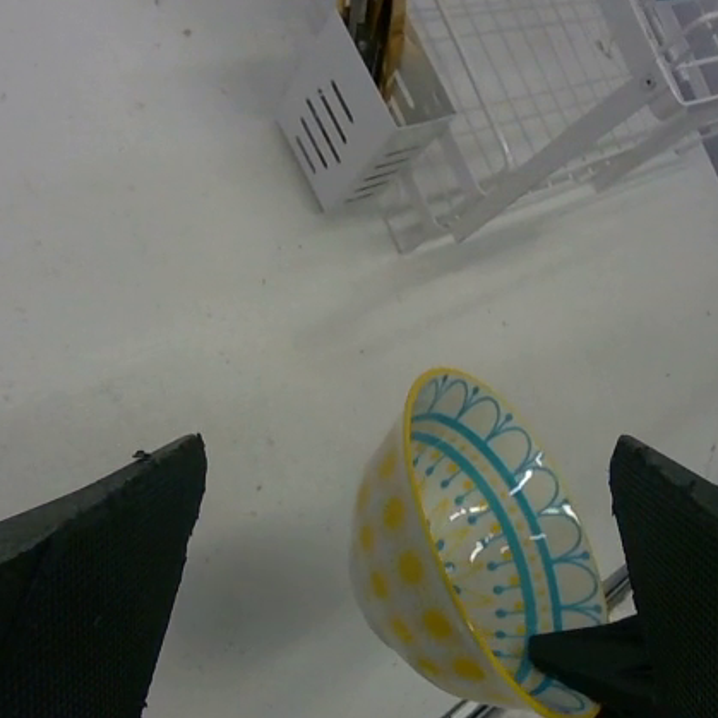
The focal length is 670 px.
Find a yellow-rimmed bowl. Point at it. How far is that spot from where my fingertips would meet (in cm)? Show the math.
Where the fingertips would meet: pixel (398, 477), depth ≈ 14.8 cm
Yellow-rimmed bowl: pixel (472, 559), depth ≈ 26.9 cm
Forward = object depth − fingertip depth = 26.9 − 14.8 = 12.1 cm
Right of the fingertips ≈ 2.3 cm
Down from the fingertips ≈ 5.3 cm
Total distance = √(forward² + right² + down²) = √(12.1² + 2.3² + 5.3²) = 13.4 cm
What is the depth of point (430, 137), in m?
0.414
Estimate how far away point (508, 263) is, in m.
0.557
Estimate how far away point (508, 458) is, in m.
0.278
